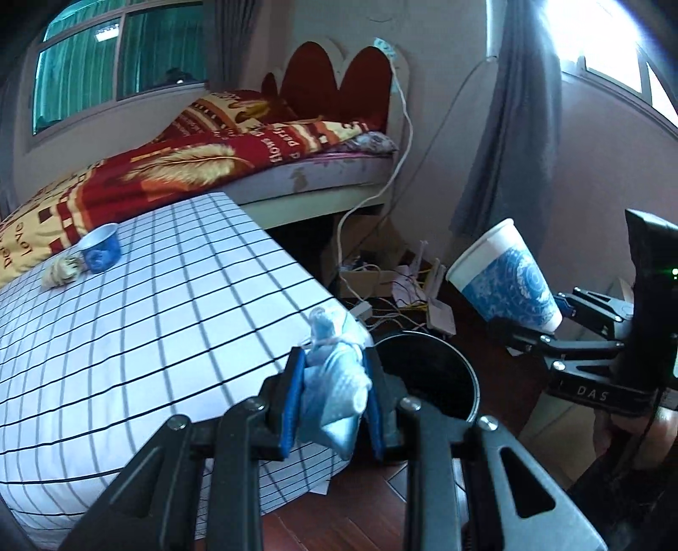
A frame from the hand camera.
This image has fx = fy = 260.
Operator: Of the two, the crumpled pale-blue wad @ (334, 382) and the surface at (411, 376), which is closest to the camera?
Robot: the crumpled pale-blue wad @ (334, 382)
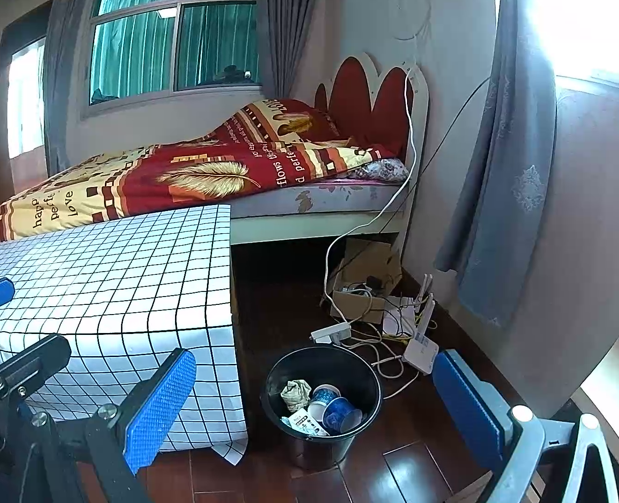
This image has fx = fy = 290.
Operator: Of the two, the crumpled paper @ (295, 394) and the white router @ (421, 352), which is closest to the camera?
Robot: the crumpled paper
